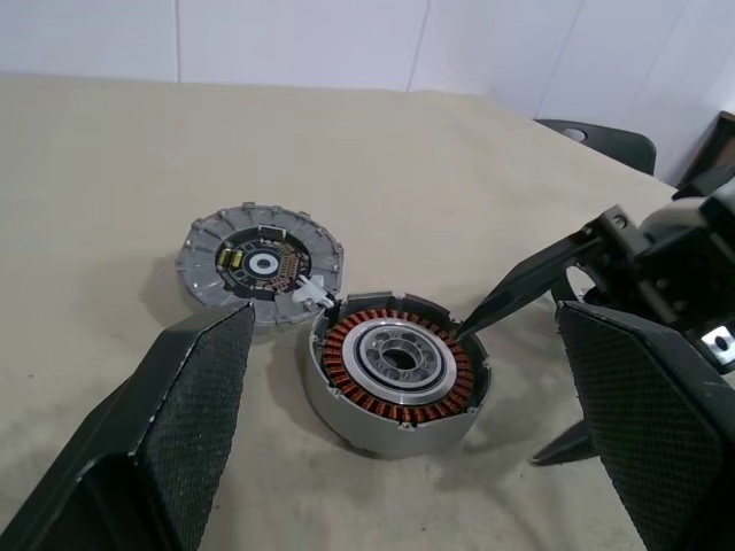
Query: Ignore everything else; how wide is the round copper-wound motor housing seen at 394,385?
Result: 83 mm
